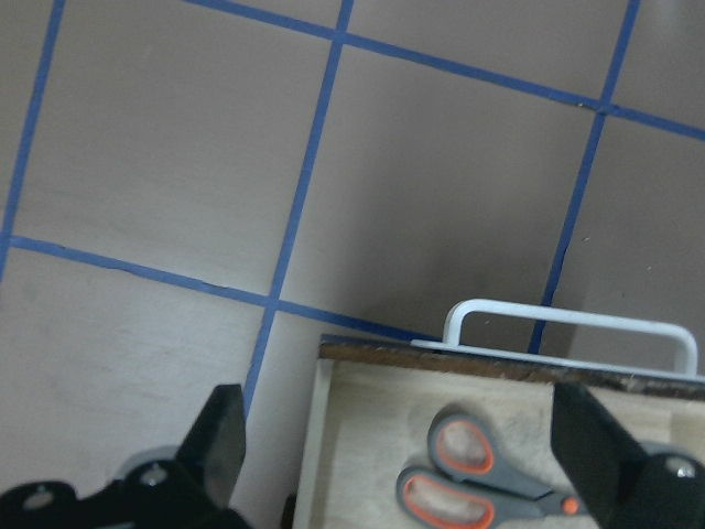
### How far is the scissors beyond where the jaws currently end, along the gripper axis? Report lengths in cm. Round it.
16

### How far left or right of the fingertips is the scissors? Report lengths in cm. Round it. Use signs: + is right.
6

